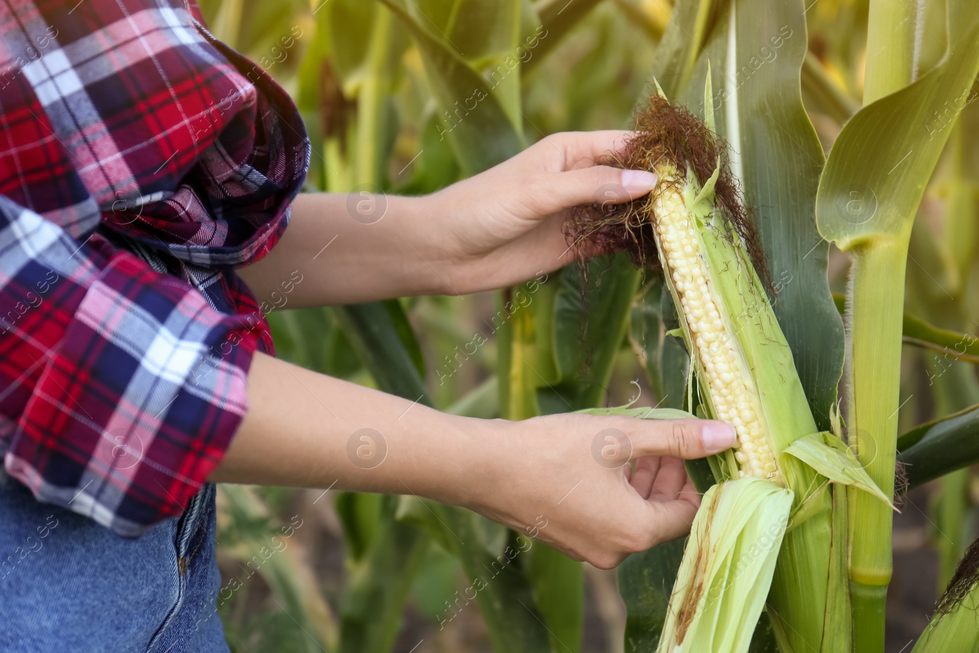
Tell me the distance from the viewpoint to the corn cob seen at (711, 334). Use centimeters. Number only.
Answer:
44.3
